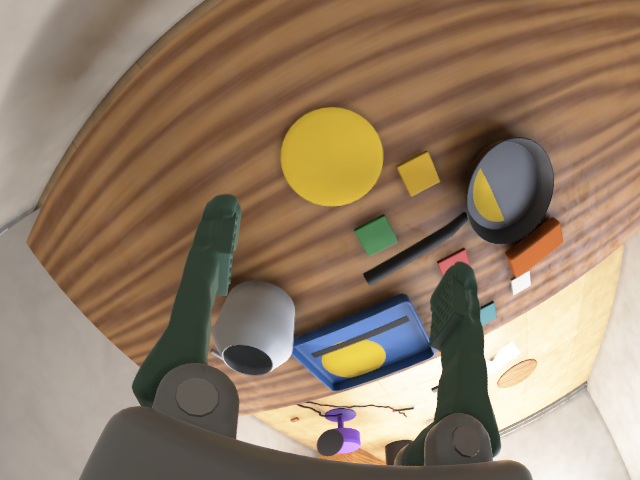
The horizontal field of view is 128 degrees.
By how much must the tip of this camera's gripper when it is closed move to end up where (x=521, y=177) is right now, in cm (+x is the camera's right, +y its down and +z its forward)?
(32.3, -11.0, 24.9)

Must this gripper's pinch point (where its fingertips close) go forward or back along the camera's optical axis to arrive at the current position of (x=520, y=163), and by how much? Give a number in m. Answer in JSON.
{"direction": "forward", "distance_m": 0.237}

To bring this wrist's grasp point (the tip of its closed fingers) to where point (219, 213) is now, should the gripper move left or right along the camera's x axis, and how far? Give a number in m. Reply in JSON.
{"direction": "left", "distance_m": 0.053}

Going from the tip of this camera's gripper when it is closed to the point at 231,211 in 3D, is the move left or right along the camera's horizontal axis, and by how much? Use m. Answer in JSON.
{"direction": "left", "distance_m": 0.048}

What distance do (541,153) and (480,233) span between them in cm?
16.9

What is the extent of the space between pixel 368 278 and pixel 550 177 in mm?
351

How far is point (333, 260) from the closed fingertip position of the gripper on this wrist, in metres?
0.34

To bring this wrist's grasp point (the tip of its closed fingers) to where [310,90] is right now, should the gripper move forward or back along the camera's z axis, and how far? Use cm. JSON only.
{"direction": "forward", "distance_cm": 20.7}

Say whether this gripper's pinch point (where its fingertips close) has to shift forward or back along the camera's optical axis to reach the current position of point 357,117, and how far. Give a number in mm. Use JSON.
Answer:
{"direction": "forward", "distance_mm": 220}

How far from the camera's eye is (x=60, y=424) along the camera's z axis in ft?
2.68

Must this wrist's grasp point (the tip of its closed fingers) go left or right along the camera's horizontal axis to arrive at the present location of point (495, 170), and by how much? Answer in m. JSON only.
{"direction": "right", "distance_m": 0.264}

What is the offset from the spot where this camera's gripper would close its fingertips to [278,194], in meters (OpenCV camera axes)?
(-0.073, -0.073, 0.279)

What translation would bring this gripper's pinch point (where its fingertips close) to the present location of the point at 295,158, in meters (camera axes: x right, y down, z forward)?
(-0.045, -0.119, 0.248)

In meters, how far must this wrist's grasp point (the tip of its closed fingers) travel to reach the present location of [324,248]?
0.32

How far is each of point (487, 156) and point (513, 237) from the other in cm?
15.0

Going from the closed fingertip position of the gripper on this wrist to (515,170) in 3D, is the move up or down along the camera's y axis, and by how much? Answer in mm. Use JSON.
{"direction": "up", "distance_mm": 119}

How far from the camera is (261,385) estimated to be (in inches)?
25.88

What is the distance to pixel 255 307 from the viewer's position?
42.2 centimetres

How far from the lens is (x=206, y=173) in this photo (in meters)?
0.40

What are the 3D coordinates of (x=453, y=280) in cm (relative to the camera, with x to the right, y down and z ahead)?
(6.1, 1.8, 11.9)
